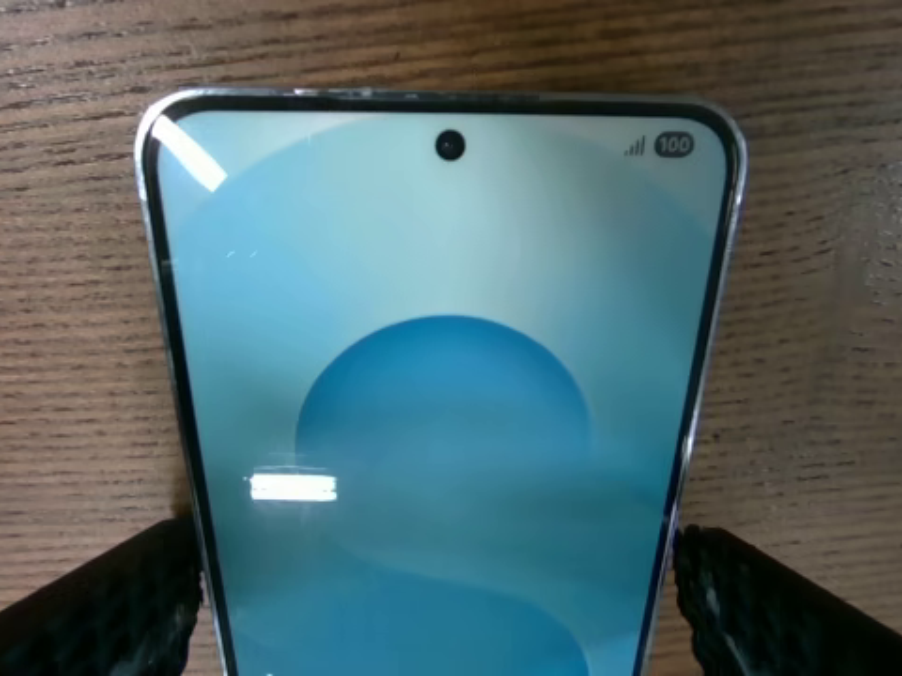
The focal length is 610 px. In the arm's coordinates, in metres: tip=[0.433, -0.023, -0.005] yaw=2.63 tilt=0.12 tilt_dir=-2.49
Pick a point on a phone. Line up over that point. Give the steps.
Phone: pixel (442, 254)
Spot straight below the gripper: (444, 554)
Error right in the image ≈ -0.001 m
Error up in the image ≈ 0.048 m
Image right, in the arm's axes = (cos(yaw), sin(yaw)) = (cos(2.63), sin(2.63)) = (-0.872, 0.490)
Image up, in the arm's axes = (-sin(yaw), cos(yaw)) = (-0.490, -0.872)
Move = error right × image right + error up × image up = -0.001 × (-0.872, 0.490) + 0.048 × (-0.490, -0.872) = (-0.023, -0.042) m
Target = tip + move = (0.433, -0.023) + (-0.023, -0.042) = (0.410, -0.065) m
Length of the move = √((-0.023)² + (-0.042)²) = 0.048 m
Lined up before the move (within 0.02 m)? 0.048 ≥ 0.02, so no
